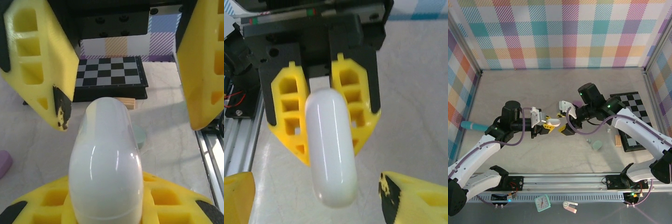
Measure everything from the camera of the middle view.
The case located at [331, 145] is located 2.2cm from the end effector's fingertips.
